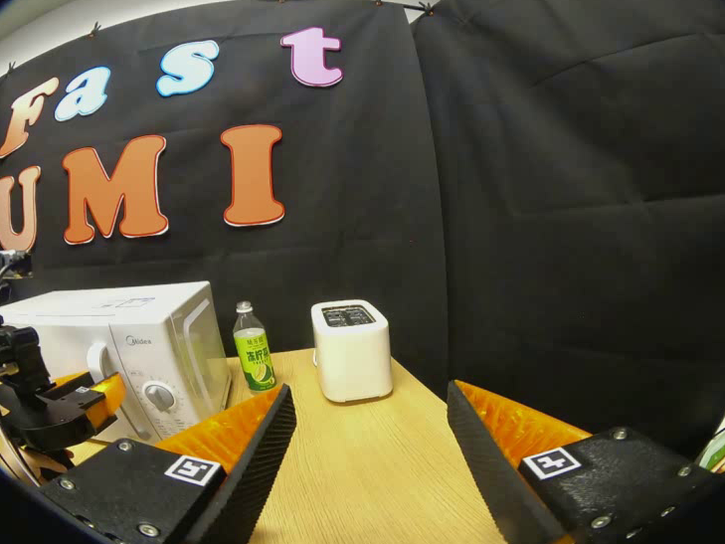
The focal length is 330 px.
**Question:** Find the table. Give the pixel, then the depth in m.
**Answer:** x=362, y=488, 0.298 m

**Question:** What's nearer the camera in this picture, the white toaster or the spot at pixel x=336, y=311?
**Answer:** the white toaster

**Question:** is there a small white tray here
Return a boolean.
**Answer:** false

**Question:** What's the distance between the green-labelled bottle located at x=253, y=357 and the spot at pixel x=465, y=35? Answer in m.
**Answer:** 1.251 m

